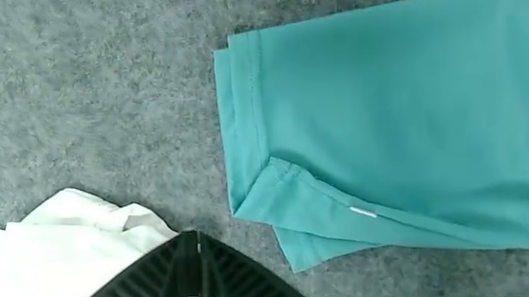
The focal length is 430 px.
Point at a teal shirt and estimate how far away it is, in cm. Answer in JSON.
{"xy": [387, 141], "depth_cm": 25.1}
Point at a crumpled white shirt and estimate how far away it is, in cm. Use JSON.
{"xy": [46, 274], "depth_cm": 25.2}
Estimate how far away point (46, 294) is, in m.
0.25
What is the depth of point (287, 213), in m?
0.25
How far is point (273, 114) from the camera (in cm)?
25.7
